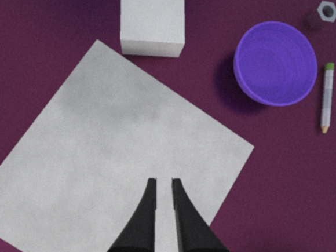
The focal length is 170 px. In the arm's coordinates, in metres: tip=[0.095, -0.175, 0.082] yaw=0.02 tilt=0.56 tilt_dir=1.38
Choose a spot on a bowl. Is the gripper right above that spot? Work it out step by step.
Bowl: pixel (275, 64)
Spot straight below the gripper: (155, 171)
Gap right in the image ≈ 0.188 m
Gap up in the image ≈ 0.157 m
Image right, in the arm's axes = (cos(yaw), sin(yaw)) = (cos(0.02), sin(0.02)) = (1.000, 0.020)
Image up, in the arm's axes = (-sin(yaw), cos(yaw)) = (-0.020, 1.000)
Move = gap right × image right + gap up × image up = 0.188 × (1.000, 0.020) + 0.157 × (-0.020, 1.000) = (0.185, 0.161) m
New position = tip + move = (0.095, -0.175) + (0.185, 0.161) = (0.280, -0.014) m
Length of the move = √(0.185² + 0.161²) = 0.245 m
Lined up (within 0.02 m)? 0.245 ≥ 0.02, so no
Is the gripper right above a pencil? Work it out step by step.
Pencil: pixel (327, 97)
Spot straight below the gripper: (155, 171)
Gap right in the image ≈ 0.268 m
Gap up in the image ≈ 0.108 m
Image right, in the arm's axes = (cos(yaw), sin(yaw)) = (cos(0.02), sin(0.02)) = (1.000, 0.020)
Image up, in the arm's axes = (-sin(yaw), cos(yaw)) = (-0.020, 1.000)
Move = gap right × image right + gap up × image up = 0.268 × (1.000, 0.020) + 0.108 × (-0.020, 1.000) = (0.266, 0.113) m
New position = tip + move = (0.095, -0.175) + (0.266, 0.113) = (0.361, -0.062) m
Length of the move = √(0.266² + 0.113²) = 0.289 m
Lined up (within 0.02 m)? 0.289 ≥ 0.02, so no
